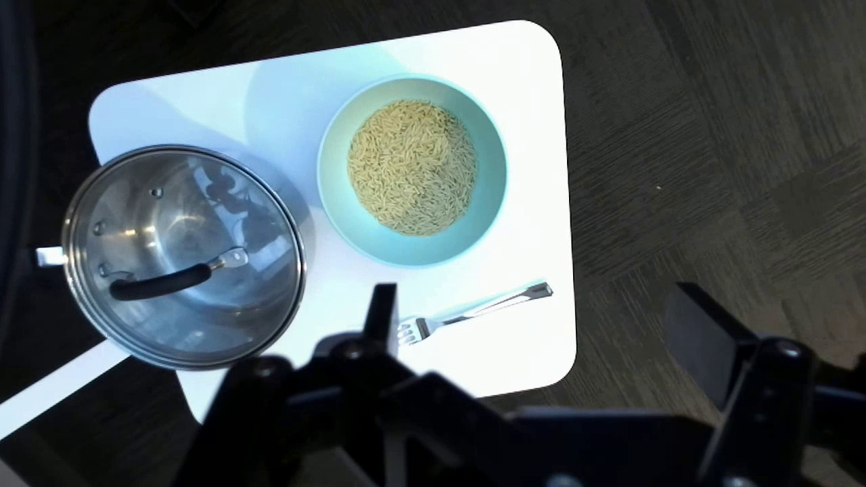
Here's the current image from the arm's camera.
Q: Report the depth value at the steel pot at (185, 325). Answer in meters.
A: about 0.392 m
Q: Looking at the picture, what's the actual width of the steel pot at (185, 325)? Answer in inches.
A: about 6.6 in
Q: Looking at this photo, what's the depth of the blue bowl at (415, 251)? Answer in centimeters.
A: about 41.8 cm
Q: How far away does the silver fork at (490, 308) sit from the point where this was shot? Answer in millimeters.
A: about 489 mm
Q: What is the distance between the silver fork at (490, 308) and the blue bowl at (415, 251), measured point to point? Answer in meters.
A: about 0.116 m
